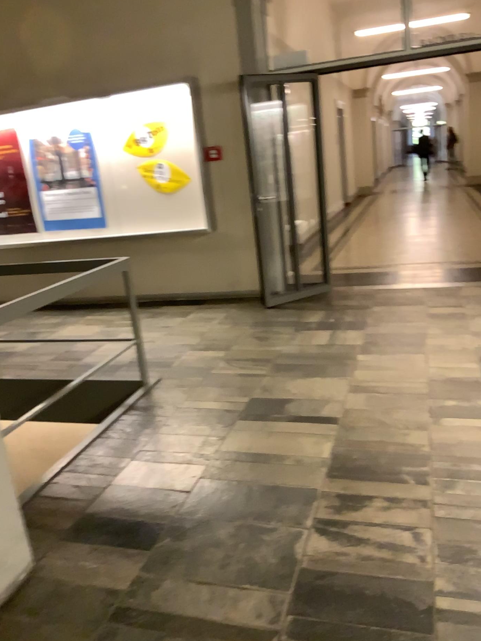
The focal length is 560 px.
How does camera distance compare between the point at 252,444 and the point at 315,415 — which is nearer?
the point at 252,444

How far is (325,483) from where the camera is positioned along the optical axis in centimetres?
249

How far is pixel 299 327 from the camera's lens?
4733 millimetres

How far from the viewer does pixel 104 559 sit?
2.16 meters

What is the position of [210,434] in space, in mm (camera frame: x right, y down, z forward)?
(-162, 622, 3058)

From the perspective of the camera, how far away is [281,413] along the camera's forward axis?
3219mm

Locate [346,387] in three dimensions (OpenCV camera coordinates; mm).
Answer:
(656, 415, 3464)

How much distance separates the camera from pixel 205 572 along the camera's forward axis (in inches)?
80.1

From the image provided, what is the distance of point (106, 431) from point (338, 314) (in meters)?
2.49

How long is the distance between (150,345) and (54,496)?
7.16ft

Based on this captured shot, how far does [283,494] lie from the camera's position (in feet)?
8.05

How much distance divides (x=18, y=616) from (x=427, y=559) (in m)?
1.44

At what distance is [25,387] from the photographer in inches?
167

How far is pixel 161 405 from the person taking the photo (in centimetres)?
349

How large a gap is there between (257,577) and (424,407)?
1500 mm

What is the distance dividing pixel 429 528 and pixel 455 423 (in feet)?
2.83

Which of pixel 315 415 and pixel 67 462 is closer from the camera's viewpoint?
pixel 67 462

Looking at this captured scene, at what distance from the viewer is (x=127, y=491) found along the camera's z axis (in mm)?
2591

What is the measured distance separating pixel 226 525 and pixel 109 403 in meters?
1.93

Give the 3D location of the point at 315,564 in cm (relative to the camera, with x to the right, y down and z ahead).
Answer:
(27, 88, 202)
